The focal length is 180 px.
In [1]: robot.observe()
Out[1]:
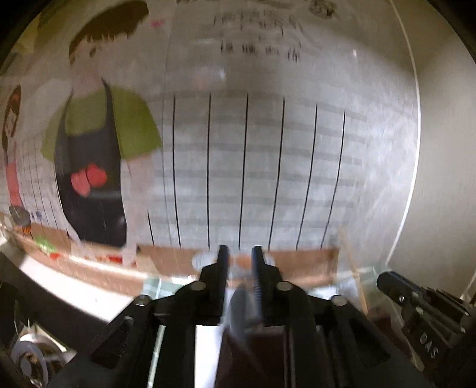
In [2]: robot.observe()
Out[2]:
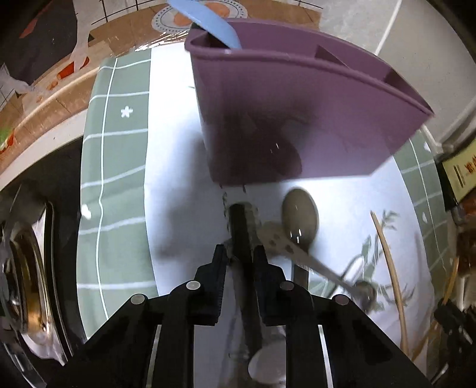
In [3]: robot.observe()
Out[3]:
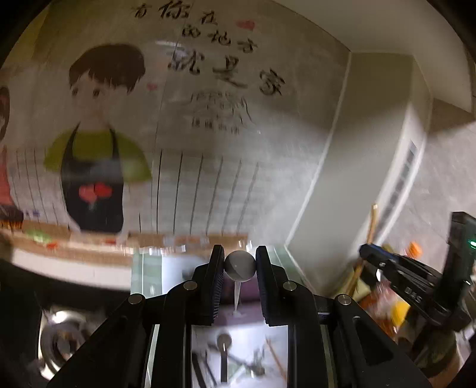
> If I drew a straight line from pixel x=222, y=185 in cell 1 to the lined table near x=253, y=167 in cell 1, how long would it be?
It comes to 0.040 meters.
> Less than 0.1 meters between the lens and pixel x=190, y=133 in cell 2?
No.
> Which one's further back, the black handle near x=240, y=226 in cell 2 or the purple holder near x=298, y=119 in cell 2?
That would be the black handle.
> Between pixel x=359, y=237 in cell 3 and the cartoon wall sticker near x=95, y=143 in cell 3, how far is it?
About 0.572 meters, straight-line.
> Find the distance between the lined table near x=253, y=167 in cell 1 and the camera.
I'd say 0.204 meters.
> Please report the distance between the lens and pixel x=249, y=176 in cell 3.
Maybe 0.400 meters.
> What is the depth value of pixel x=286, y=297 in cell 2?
Approximately 0.064 meters.
